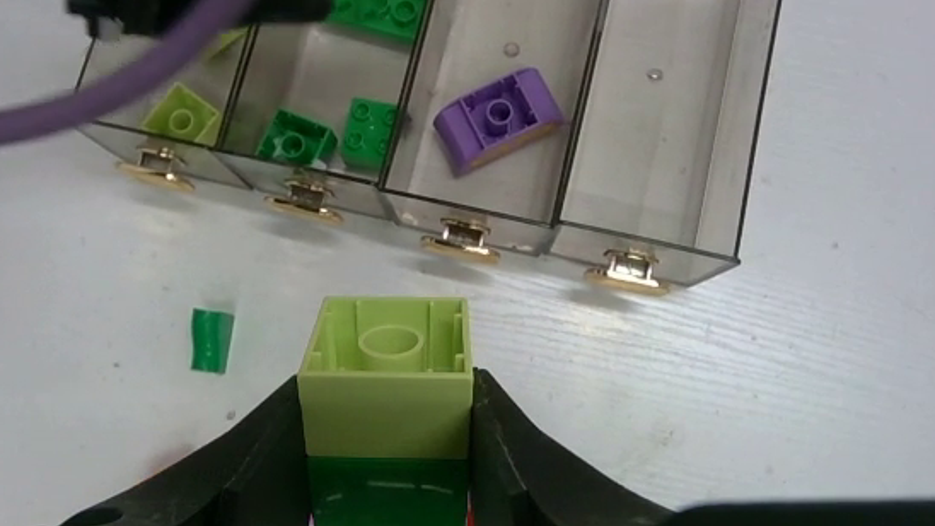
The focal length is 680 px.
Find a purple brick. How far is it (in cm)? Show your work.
Position in the image: (509, 113)
Edge pixels: (444, 144), (550, 93)
Span in the image = sqrt((550 - 444)**2 + (144 - 93)**2) = 118 px
True span ~ 6.0 cm
Distance from the camera = focal length * true span / span in the image = 680 * 6.0 / 118 = 34.6 cm
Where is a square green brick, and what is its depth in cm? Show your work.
Position in the image: (297, 140)
Edge pixels: (266, 131), (332, 154)
Span in the image = sqrt((332 - 266)**2 + (154 - 131)**2) = 70 px
True span ~ 3.7 cm
Distance from the camera = focal length * true span / span in the image = 680 * 3.7 / 70 = 35.9 cm
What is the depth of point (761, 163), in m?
0.352
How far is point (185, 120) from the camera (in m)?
0.360
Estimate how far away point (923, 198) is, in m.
0.343
